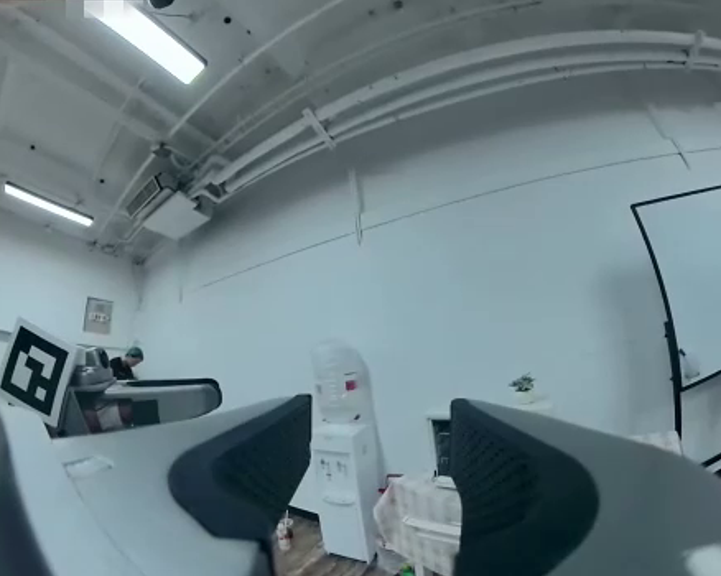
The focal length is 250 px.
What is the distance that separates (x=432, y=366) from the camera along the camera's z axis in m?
1.340

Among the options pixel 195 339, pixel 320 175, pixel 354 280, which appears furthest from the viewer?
pixel 195 339

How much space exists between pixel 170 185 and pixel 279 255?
1393 mm

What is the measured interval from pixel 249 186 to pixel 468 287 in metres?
2.527

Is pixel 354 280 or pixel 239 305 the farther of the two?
pixel 239 305

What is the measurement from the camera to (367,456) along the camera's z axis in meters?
1.274

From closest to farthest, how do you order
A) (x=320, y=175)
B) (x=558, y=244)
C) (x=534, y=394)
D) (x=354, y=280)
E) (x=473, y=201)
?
(x=534, y=394) < (x=558, y=244) < (x=473, y=201) < (x=354, y=280) < (x=320, y=175)

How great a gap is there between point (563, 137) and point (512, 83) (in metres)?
0.515

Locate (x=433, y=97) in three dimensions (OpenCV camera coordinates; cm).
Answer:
(44.4, -119.9, 128.8)

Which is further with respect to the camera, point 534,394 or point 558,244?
point 558,244

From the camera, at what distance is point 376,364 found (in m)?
1.496

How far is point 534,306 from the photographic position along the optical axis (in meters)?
1.146

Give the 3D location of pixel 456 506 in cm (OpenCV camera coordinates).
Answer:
(26.8, 64.2, 56.2)

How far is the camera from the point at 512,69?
101.0 cm

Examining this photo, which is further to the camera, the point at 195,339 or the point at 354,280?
the point at 195,339

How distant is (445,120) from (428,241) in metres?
1.048

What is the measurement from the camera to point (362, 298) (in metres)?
1.636

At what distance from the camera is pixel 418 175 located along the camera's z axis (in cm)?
165.0

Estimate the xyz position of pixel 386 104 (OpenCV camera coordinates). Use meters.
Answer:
(0.147, -1.175, 1.365)

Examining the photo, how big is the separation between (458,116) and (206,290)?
294.3cm

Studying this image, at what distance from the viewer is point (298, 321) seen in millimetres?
1834

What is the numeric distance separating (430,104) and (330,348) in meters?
1.634

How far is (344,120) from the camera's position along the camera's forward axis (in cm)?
149.6
